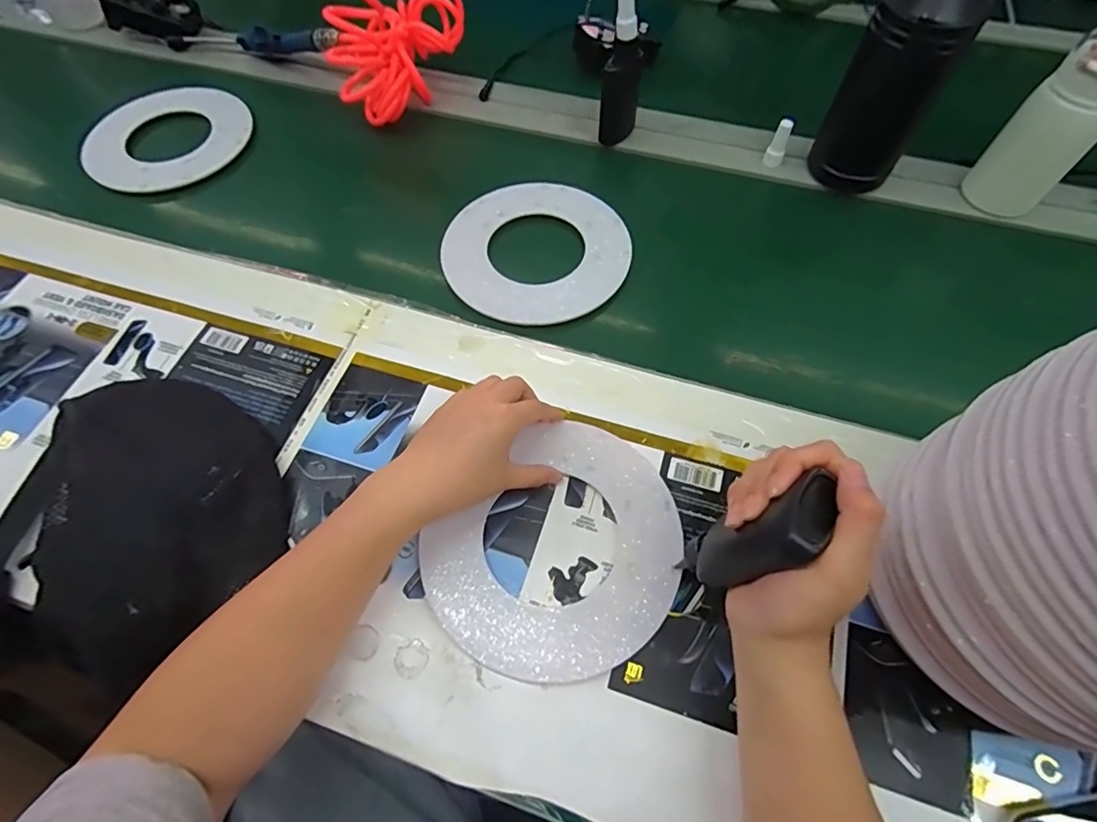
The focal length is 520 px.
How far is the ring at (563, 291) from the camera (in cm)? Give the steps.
Opposite edges: (439, 253), (632, 253)
True size ~ 20.2 cm
Size in pixels = 632 - 439 = 193 px
Distance = focal length * true size / size in pixels = 520 * 20.2 / 193 = 54.4 cm
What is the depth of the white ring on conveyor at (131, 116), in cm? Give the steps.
Opposite edges: (79, 162), (252, 118)
True size ~ 21.5 cm
Size in pixels = sqrt((252 - 79)**2 + (162 - 118)**2) = 179 px
Distance = focal length * true size / size in pixels = 520 * 21.5 / 179 = 62.5 cm
